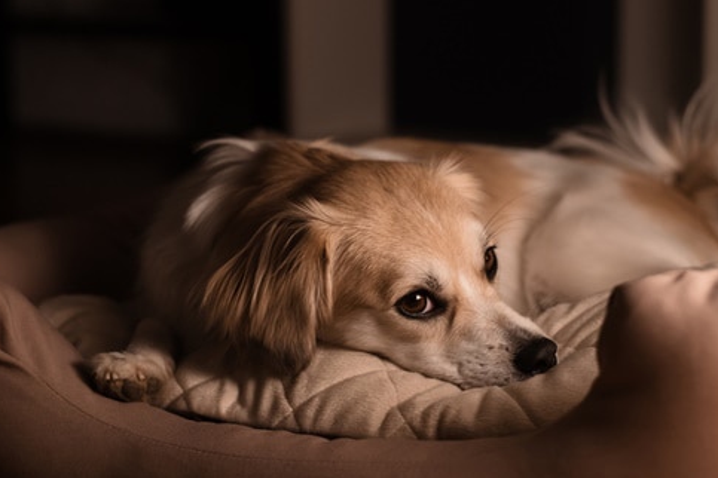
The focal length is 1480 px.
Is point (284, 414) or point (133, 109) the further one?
point (133, 109)

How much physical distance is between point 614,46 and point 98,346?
8.15 feet

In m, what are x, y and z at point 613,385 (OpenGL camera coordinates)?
(0.28, -0.16, -1.60)

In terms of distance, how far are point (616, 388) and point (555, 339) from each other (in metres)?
0.60

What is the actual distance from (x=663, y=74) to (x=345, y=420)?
8.82 feet

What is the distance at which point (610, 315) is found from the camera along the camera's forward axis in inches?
62.9

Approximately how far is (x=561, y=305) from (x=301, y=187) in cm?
50

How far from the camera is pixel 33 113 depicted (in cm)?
688

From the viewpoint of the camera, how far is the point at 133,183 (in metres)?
5.16

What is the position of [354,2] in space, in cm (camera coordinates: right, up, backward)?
(-1, 76, -475)

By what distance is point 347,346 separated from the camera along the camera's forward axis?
6.78 ft

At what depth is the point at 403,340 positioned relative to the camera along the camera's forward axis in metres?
2.05

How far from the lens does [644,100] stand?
4.34 meters

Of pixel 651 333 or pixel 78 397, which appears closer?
pixel 651 333

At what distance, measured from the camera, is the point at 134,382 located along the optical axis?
2023 mm

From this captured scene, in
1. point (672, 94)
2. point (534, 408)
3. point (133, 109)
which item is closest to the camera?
point (534, 408)

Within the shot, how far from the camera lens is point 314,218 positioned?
202 cm

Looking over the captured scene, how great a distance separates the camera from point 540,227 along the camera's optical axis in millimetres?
2526

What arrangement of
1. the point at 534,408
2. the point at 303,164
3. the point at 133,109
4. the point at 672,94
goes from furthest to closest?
the point at 133,109 > the point at 672,94 > the point at 303,164 > the point at 534,408

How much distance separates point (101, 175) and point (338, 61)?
1111 mm

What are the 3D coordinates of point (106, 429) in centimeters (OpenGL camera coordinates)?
(-32, -24, -191)

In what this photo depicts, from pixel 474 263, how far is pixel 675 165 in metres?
0.82
